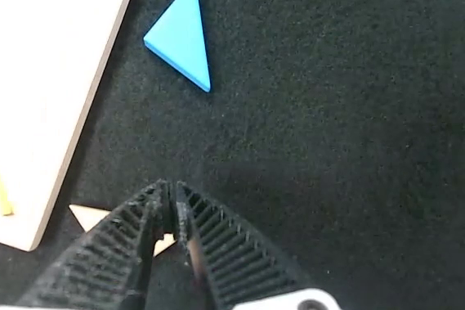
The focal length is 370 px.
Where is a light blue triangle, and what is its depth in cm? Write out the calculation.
Position in the image: (183, 33)
Endpoints: (144, 43), (203, 34)
Apparent size = √((203 − 144)² + (43 − 34)²) = 60 px
True size ≈ 2.4 cm
Distance from the camera = focal length × true size ÷ apparent size = 370 × 2.4 ÷ 60 = 14.8 cm
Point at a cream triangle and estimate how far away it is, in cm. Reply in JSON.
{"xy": [90, 217], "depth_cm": 14.5}
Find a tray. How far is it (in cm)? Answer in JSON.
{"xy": [33, 74], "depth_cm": 14.9}
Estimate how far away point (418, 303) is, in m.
0.154
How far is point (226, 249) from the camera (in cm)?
9.9
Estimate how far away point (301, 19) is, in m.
0.164
